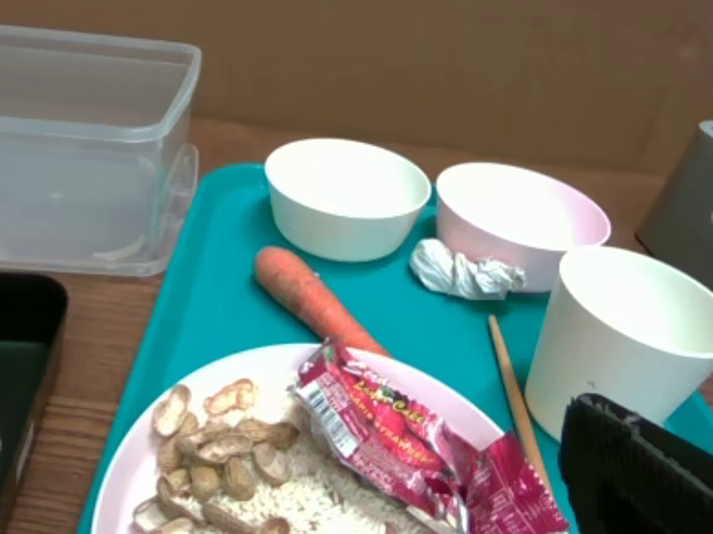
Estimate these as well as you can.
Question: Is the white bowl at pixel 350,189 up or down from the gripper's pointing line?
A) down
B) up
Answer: A) down

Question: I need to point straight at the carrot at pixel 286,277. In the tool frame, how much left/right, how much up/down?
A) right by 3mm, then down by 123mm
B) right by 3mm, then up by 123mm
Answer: A) right by 3mm, then down by 123mm

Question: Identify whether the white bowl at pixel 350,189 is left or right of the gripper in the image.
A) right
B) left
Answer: A) right

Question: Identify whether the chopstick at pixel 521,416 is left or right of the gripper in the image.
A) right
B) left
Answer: A) right

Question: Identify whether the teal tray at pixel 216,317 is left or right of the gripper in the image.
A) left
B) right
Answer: A) left

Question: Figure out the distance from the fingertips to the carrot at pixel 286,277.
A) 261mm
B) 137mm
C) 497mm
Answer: A) 261mm

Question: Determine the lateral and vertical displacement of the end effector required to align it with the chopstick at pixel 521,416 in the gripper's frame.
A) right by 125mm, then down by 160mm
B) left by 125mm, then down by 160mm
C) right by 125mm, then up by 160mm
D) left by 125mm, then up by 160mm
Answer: A) right by 125mm, then down by 160mm

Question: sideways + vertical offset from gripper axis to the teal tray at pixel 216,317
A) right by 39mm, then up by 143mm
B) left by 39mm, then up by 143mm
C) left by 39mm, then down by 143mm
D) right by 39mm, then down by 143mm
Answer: C) left by 39mm, then down by 143mm

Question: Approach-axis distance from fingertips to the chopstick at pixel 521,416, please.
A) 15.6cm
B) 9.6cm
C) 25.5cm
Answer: A) 15.6cm

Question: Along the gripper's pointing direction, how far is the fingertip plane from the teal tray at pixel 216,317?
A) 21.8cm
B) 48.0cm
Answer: A) 21.8cm

